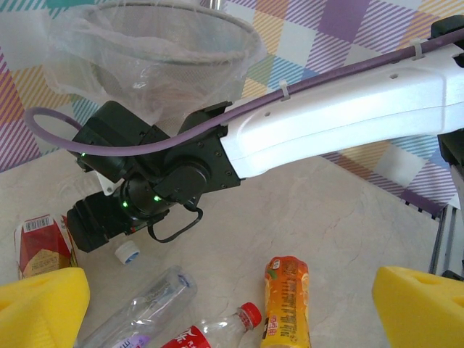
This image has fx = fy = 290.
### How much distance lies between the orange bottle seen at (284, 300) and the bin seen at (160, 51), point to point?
0.343 m

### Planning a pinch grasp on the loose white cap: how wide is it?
0.031 m

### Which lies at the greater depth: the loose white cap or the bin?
the loose white cap

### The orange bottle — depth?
0.364 m

